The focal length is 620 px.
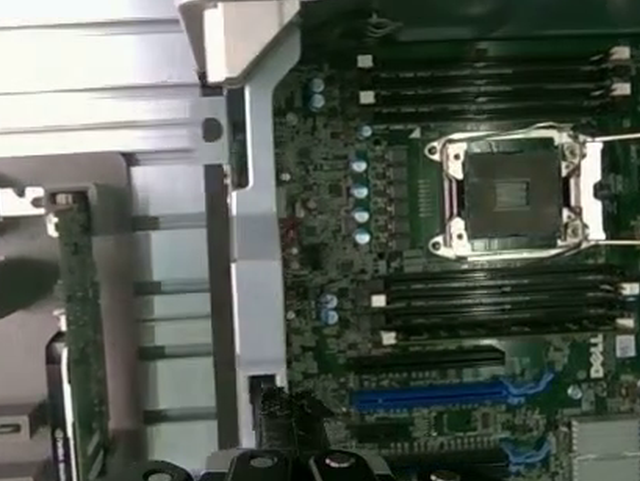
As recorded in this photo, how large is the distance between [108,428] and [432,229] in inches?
8.91

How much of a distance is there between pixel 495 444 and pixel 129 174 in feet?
0.901

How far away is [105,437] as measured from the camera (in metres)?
0.342

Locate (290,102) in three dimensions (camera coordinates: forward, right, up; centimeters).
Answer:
(35.7, -1.8, 8.0)

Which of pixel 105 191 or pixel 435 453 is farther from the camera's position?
pixel 435 453

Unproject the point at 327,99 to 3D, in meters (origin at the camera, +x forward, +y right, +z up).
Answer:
(0.358, 0.004, 0.082)

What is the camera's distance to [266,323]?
0.695 ft

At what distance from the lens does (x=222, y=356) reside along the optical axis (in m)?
0.371

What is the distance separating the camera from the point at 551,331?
14.90 inches

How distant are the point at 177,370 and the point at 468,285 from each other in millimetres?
183

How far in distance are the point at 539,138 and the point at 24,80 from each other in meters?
0.310

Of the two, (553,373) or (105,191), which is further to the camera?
(553,373)

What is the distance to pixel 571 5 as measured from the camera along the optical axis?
30.8cm

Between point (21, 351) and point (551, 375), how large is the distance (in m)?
0.314

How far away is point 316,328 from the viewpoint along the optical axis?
14.43 inches

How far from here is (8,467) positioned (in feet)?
1.151

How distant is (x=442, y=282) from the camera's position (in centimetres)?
37.2

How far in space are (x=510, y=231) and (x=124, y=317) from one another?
237 millimetres

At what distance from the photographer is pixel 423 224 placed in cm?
37.0

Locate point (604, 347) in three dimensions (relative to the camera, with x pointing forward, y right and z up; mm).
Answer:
(389, 170, -64)
